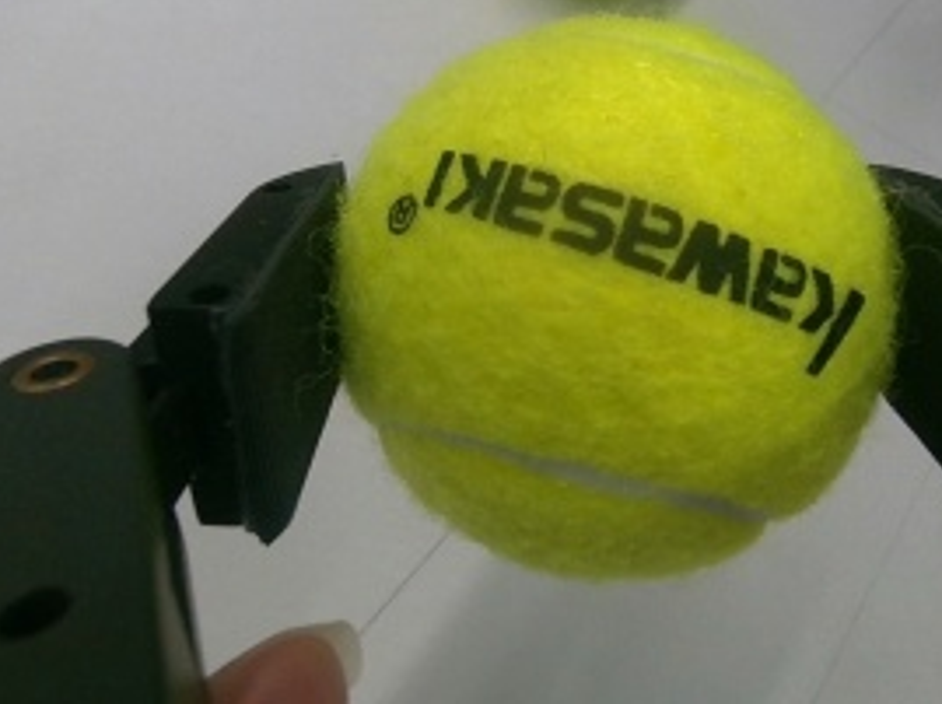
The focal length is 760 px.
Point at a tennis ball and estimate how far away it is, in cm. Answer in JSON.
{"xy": [618, 260], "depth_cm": 7.7}
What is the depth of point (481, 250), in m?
0.08
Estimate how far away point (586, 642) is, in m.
0.17
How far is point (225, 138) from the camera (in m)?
0.24
